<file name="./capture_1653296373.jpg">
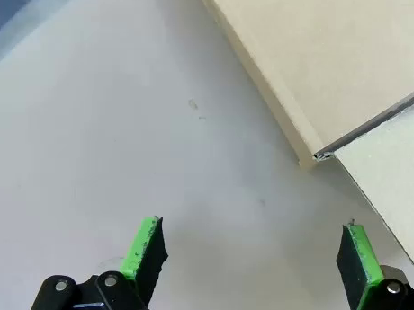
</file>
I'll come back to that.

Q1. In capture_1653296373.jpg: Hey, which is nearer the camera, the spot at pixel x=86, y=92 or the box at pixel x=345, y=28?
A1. the box at pixel x=345, y=28

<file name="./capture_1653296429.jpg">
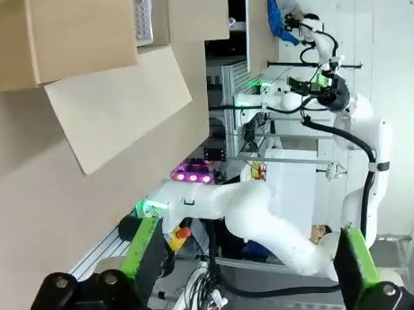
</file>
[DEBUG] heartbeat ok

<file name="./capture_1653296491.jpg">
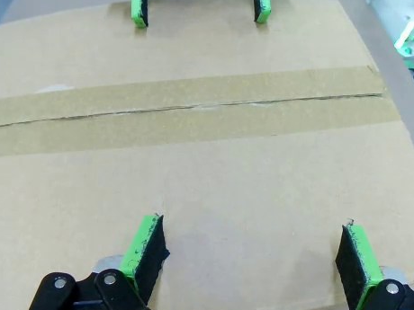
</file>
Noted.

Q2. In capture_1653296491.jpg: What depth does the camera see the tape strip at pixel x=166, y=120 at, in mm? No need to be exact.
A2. 193mm

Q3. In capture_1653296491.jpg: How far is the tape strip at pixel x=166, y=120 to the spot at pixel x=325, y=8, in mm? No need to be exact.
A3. 175mm

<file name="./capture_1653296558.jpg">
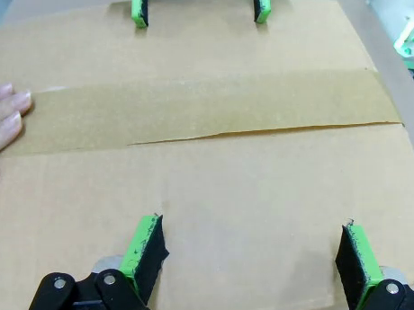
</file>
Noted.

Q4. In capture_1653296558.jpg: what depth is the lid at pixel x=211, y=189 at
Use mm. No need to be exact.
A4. 171mm

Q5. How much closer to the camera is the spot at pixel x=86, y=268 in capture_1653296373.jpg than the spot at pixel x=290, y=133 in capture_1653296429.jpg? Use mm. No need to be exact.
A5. 2908mm

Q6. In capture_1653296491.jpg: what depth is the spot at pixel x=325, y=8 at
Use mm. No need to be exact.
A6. 251mm

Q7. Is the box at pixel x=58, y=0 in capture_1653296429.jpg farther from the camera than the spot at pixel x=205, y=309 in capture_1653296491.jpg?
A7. yes

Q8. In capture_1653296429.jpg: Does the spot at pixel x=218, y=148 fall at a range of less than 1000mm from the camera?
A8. no

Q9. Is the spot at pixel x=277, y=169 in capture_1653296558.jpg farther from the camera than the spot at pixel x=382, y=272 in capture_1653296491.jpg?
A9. yes

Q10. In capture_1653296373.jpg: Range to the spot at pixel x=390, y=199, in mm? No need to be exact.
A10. 109mm

